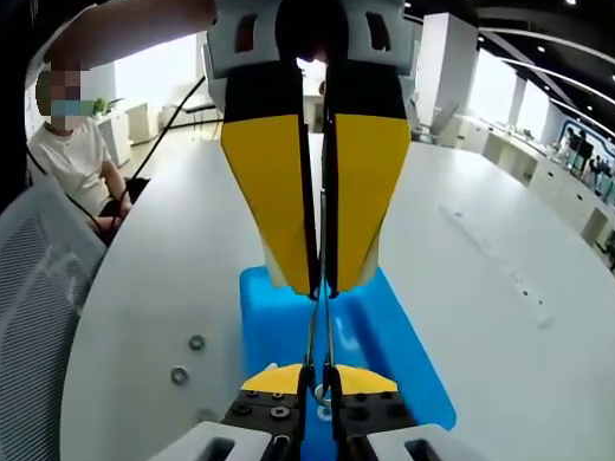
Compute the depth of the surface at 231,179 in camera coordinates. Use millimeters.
469 millimeters
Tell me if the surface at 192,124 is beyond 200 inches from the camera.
no
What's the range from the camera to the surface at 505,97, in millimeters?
3195 millimeters
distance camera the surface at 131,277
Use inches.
9.9 inches
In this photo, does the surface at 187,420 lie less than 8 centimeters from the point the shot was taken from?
no
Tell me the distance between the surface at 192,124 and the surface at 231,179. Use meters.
4.315 meters
